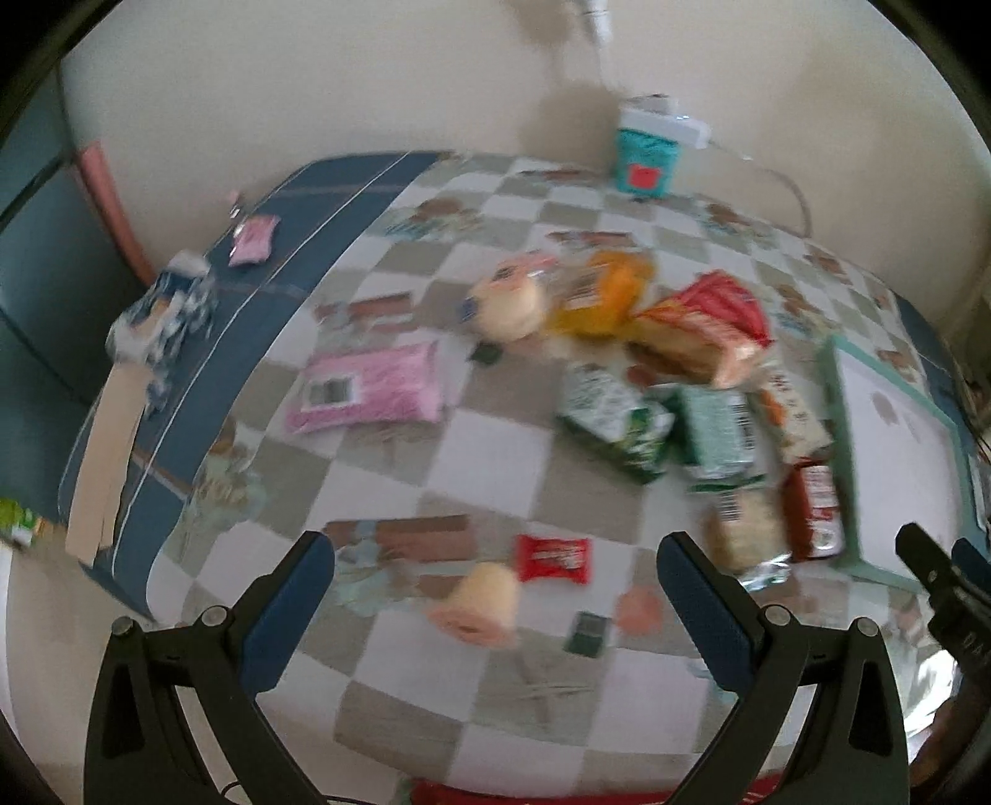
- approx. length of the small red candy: 4.2cm
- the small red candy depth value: 19.2cm
